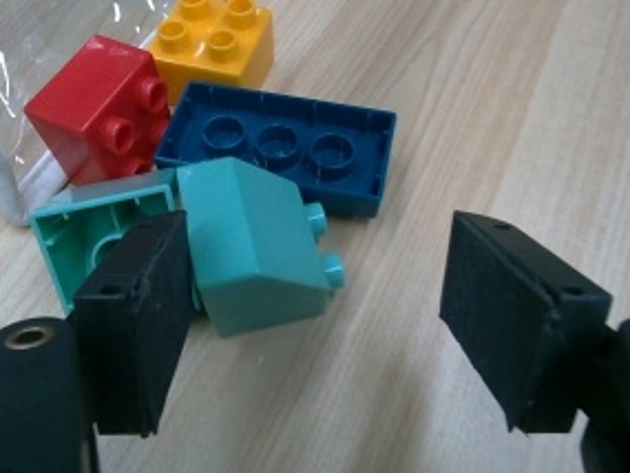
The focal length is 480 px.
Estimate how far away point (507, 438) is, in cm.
11.3
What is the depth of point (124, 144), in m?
0.126
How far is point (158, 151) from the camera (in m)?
0.134
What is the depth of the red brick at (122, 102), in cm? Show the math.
True size ≈ 3.6 cm
Endpoints: (50, 149), (161, 77)
Apparent size = √((161 - 50)² + (149 - 77)²) = 132 px
Depth = focal length × true size / apparent size = 480 × 3.6 / 132 = 13.1 cm
